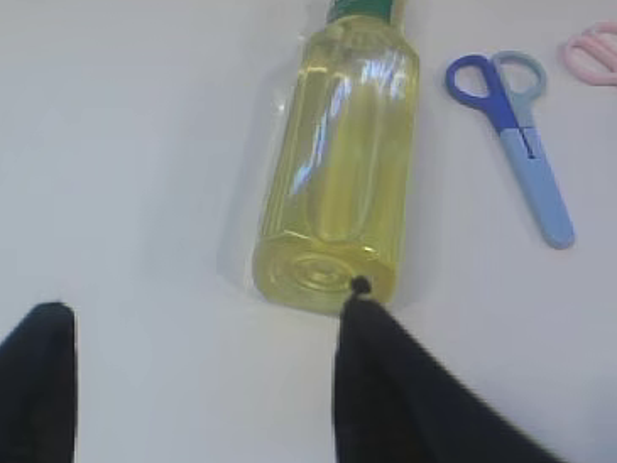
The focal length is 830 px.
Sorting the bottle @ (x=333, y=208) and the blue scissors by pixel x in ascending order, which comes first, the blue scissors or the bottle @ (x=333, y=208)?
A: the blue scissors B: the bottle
B: the bottle
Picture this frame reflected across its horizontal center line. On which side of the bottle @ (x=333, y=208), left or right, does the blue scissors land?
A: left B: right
B: right
